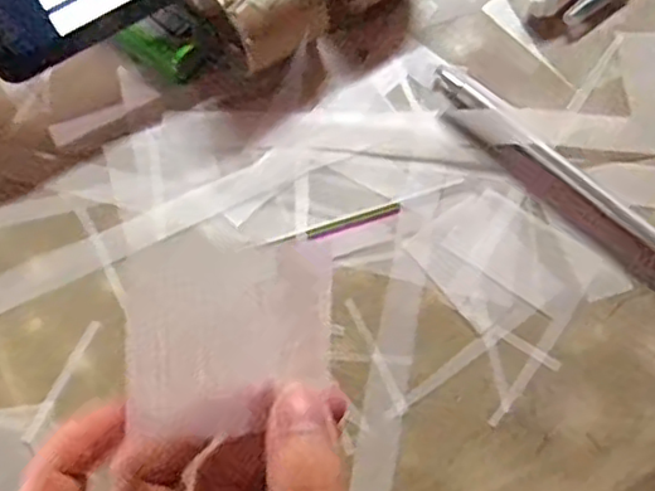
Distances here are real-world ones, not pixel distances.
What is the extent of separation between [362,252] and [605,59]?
6.05 inches

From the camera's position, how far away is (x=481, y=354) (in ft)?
0.984

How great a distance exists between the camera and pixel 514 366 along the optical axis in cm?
29.9

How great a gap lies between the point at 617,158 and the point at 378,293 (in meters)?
0.123

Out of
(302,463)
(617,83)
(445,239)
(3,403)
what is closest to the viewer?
(302,463)

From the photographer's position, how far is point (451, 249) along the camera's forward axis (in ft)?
1.046

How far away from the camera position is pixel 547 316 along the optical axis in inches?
12.13

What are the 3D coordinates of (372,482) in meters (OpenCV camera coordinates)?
(0.016, 0.086, 0.283)

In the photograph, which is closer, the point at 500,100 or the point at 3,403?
the point at 3,403

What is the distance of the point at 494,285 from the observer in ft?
1.027

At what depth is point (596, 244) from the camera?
12.51 inches

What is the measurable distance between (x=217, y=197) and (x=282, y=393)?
14.1 cm

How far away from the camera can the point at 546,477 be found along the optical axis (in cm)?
28.6

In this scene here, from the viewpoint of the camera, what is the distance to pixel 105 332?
0.300m

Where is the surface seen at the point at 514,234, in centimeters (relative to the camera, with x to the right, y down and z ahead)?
(7.8, -0.5, 32.1)

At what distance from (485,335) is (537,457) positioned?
0.048 meters

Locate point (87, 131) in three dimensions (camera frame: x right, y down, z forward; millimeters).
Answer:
(-108, -51, 336)

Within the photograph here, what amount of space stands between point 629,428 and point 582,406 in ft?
0.058

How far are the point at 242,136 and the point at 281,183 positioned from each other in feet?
0.098

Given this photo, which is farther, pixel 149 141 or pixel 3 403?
pixel 149 141

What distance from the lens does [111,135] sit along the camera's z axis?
33.5 cm

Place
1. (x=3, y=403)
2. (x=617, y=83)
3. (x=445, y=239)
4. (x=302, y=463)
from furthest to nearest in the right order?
(x=617, y=83), (x=445, y=239), (x=3, y=403), (x=302, y=463)

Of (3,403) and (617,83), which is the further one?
(617,83)
